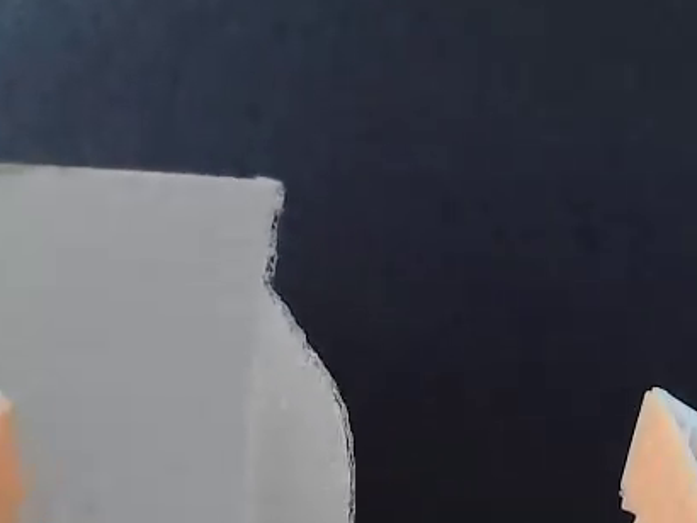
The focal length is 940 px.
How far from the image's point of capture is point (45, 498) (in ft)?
0.61

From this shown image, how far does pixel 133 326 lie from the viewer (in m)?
0.19

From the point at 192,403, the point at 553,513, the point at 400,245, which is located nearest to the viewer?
the point at 192,403

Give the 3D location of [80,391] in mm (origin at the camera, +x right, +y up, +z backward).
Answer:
(-56, -27, -188)

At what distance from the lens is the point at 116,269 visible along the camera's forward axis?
0.615 feet

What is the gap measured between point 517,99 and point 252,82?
0.299ft

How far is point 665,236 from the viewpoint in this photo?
0.27 metres

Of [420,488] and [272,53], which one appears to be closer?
[420,488]

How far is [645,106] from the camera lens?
11.12 inches

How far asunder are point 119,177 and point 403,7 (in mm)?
156

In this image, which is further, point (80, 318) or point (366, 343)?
point (366, 343)

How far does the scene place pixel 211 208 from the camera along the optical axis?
0.602 feet

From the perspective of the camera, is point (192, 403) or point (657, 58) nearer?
point (192, 403)

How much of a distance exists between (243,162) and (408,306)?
75mm

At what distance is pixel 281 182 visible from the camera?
306 mm

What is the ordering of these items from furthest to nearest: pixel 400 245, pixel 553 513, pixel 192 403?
pixel 400 245
pixel 553 513
pixel 192 403

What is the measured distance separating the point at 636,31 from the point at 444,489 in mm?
160

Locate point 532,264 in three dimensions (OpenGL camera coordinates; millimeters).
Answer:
(56, -1, -280)

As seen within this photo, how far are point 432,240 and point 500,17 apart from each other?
0.263 ft

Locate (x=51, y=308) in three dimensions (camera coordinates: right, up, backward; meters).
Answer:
(-0.063, -0.010, -0.191)

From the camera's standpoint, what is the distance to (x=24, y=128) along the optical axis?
0.34 meters

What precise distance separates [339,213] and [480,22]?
80mm

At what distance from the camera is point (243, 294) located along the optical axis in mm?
182
